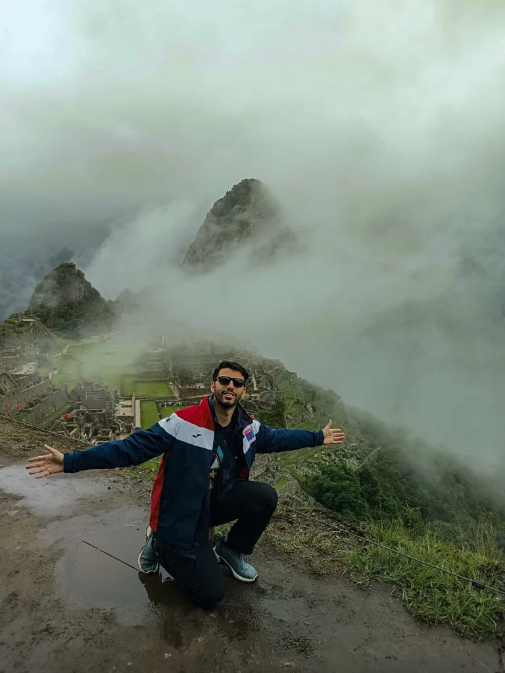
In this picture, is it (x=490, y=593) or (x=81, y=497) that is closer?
(x=490, y=593)

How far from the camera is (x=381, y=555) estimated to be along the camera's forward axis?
3660 millimetres

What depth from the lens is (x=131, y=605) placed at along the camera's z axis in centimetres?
301

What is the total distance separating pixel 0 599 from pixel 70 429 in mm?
21046

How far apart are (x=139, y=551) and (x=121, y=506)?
0.98 m

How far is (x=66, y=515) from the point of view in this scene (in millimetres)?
4418

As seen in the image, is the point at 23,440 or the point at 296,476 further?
the point at 296,476

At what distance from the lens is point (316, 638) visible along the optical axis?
111 inches

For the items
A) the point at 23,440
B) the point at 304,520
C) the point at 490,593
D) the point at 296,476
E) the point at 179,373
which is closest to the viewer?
the point at 490,593

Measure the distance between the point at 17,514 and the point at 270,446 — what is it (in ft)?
9.58

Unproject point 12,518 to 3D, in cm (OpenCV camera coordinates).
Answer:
(-245, 186, 435)

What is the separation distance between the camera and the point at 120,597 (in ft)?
10.2

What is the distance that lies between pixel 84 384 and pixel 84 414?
30.9 feet

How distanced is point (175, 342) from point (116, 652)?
200 feet

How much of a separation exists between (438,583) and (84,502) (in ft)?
11.8

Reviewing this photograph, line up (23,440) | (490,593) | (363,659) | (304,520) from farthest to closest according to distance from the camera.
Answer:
1. (23,440)
2. (304,520)
3. (490,593)
4. (363,659)

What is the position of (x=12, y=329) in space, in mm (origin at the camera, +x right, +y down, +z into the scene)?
(-29899, -859, 53000)

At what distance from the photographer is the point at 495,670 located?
2631 millimetres

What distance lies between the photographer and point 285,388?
52.0 m

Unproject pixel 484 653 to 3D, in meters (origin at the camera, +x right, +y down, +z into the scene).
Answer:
(1.50, 2.04, 2.74)

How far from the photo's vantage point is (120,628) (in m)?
2.80

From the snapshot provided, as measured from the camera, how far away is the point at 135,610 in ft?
9.70

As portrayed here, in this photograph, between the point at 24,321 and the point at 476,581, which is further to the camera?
the point at 24,321
